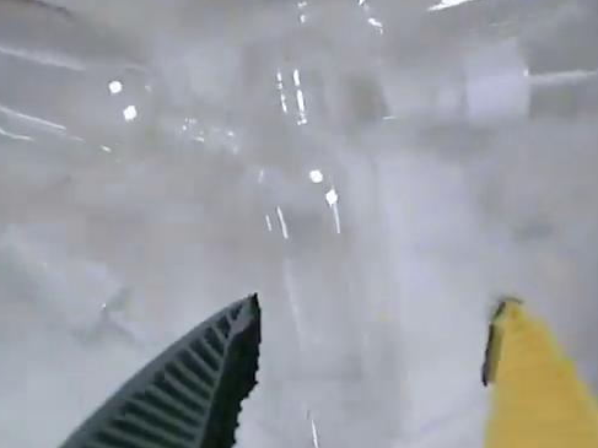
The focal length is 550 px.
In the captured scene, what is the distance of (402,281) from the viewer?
19.6cm

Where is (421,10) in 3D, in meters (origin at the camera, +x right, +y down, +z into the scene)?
(0.038, -0.066, 0.173)

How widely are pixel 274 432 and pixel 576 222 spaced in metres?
0.14

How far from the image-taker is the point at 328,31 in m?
0.17

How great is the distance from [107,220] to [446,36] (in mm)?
127

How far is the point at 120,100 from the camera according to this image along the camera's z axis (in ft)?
0.59

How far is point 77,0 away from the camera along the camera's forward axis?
0.570ft

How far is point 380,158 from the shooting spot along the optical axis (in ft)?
0.60

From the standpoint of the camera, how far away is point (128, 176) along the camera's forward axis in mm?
186

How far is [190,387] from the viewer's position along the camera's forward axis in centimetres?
9.8

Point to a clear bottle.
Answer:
[333, 237]

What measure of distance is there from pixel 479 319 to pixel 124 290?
5.00 inches

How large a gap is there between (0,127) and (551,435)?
0.587 feet

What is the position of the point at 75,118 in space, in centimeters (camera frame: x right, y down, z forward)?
(-7.3, -3.4, 18.1)

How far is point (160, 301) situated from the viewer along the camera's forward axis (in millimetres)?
197
